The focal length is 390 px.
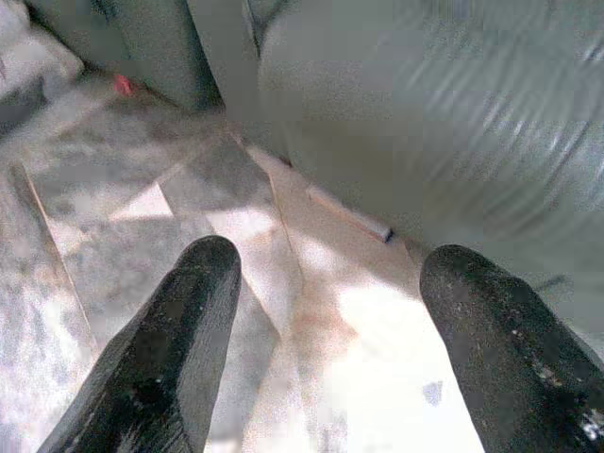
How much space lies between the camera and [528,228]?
46.9 centimetres

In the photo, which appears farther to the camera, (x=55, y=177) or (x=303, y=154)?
(x=55, y=177)

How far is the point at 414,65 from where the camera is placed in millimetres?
465

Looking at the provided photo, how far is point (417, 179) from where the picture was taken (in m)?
0.51

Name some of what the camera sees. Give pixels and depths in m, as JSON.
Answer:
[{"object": "small red scrap", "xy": [123, 86], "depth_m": 1.027}]

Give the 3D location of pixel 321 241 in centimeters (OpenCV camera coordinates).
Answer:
(3.4, 4.0, 85.6)

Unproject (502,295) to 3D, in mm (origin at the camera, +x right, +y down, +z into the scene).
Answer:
(38, 14, 73)

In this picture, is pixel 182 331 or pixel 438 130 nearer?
pixel 182 331

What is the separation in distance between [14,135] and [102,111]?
0.22m

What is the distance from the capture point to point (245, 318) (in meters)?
0.77

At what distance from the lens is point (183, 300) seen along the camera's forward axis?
6.9 centimetres

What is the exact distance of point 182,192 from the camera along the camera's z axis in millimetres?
898

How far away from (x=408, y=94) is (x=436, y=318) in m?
0.41

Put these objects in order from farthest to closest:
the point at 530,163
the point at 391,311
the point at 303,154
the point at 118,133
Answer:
the point at 118,133, the point at 391,311, the point at 303,154, the point at 530,163

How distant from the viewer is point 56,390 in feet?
2.30

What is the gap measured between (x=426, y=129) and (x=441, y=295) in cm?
40.4

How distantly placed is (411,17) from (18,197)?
91.9 centimetres

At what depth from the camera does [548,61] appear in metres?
0.47
